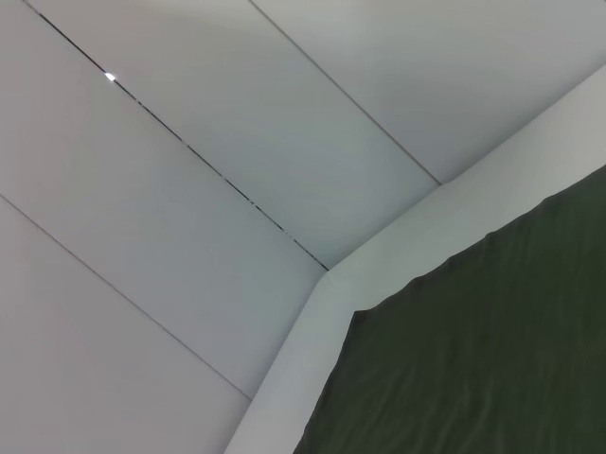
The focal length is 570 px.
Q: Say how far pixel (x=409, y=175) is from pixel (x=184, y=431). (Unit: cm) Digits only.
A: 62.2
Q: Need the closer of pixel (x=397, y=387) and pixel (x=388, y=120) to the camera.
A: pixel (x=397, y=387)
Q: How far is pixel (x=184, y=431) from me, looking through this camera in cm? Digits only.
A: 100.3
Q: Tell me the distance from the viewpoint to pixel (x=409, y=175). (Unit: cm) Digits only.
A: 110.5
